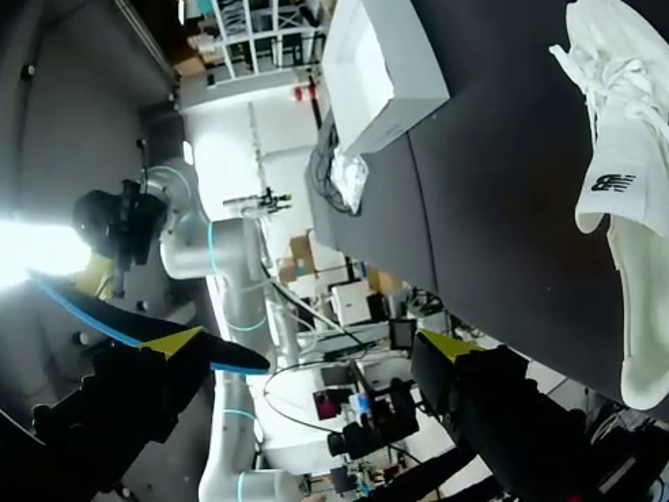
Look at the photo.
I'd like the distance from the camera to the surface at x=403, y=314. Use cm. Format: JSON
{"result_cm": 236.6}
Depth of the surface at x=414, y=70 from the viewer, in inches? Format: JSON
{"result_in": 14.3}
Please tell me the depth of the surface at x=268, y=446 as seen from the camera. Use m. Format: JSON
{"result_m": 4.619}
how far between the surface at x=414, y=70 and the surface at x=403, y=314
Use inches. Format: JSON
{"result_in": 87.0}
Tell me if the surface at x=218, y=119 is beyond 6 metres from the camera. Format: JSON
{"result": false}
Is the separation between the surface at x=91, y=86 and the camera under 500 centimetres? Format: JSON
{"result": true}
